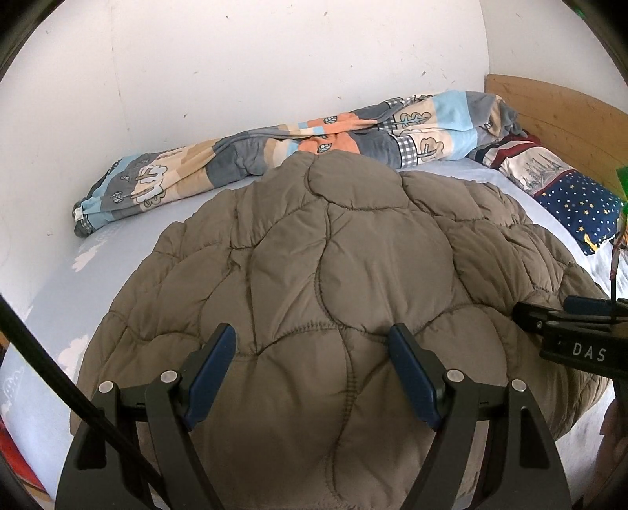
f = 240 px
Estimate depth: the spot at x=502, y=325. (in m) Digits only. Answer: 0.113
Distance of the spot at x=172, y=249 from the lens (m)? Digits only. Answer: 0.252
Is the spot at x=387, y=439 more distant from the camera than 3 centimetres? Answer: yes
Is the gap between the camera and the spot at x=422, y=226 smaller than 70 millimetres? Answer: no
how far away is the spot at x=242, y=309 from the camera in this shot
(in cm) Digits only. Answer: 15.4
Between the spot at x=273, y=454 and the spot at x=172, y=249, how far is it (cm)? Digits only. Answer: 24.6
